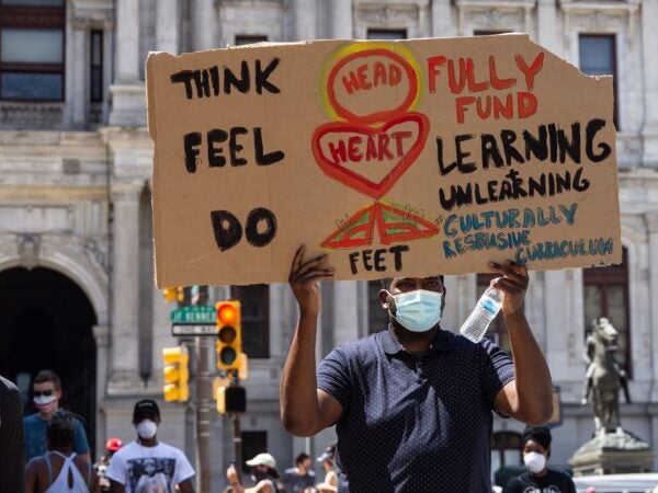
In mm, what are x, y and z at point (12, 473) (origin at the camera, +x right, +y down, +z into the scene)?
(-1301, 936, 7151)

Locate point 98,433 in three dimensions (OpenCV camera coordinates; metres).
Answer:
(-5.22, 4.22, 39.31)

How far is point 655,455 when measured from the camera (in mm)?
37333

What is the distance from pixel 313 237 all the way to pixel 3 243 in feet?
112

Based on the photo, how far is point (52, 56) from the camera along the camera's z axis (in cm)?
4139

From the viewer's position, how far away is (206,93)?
7122 millimetres

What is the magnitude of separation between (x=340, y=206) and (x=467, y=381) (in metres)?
0.86

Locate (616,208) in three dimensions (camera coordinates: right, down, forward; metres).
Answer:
(1.17, -0.15, 7.11)

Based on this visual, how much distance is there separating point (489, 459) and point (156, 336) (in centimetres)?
3304

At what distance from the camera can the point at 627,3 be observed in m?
42.6

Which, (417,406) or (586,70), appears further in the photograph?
(586,70)

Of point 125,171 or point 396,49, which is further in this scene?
point 125,171

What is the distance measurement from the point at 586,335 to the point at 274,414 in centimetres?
777

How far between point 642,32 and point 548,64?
36427 mm

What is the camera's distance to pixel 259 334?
41145 mm

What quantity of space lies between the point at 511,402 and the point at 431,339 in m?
0.41

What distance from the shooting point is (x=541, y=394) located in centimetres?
670

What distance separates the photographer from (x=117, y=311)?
3959 cm

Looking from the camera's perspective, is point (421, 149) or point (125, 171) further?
point (125, 171)

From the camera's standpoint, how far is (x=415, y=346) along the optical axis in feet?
22.6

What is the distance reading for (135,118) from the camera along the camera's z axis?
4000cm
